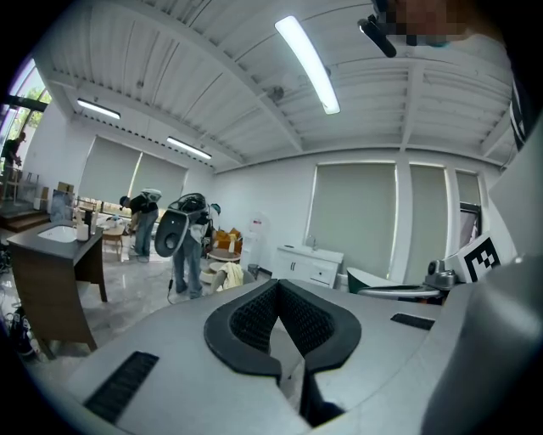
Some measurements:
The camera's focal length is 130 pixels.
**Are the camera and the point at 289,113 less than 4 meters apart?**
Yep

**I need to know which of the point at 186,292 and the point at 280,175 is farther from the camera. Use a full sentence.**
Between the point at 186,292 and the point at 280,175, the more distant from the lens is the point at 280,175.

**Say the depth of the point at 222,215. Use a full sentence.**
The distance from the camera to the point at 222,215 is 3.91 meters.

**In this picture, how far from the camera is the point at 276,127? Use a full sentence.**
The camera sees the point at 276,127 at a depth of 2.15 meters.

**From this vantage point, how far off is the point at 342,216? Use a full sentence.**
Looking through the camera, the point at 342,216 is about 2.15 meters away.

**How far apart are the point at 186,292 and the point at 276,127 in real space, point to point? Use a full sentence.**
The segment joining the point at 186,292 and the point at 276,127 has a length of 3.04 meters.

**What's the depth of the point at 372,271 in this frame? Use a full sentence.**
As far as I can tell, the point at 372,271 is 1.72 meters from the camera.

